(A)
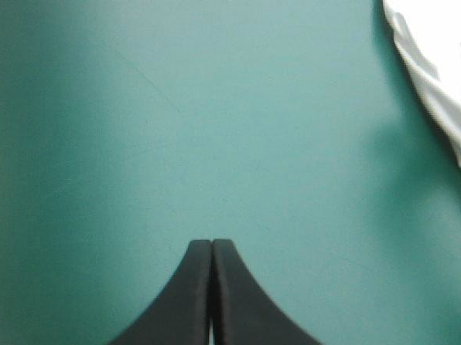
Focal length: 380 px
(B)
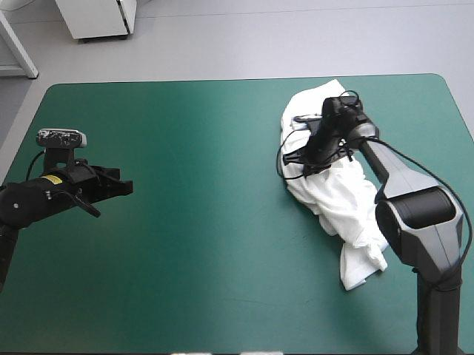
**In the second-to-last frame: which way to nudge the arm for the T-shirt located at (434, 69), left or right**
Right

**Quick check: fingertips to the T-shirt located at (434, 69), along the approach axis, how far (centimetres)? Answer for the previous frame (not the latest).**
35.9 centimeters

